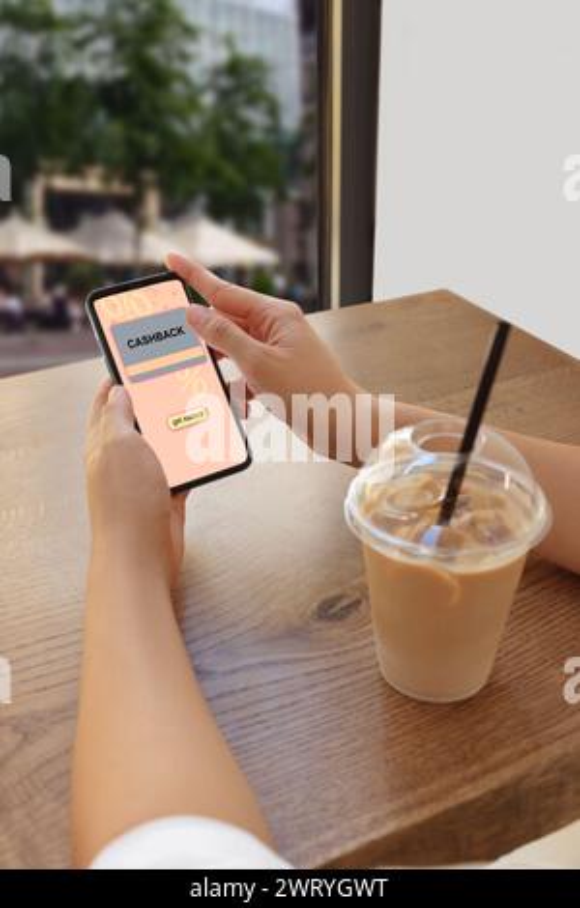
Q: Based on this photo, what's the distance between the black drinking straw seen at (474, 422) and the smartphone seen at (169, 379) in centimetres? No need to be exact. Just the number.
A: 25
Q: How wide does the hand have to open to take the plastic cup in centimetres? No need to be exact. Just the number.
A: 8
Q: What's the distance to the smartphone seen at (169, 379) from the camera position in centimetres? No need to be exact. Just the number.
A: 99
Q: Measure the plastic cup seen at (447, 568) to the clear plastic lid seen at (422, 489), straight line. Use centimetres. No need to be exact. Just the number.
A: 6
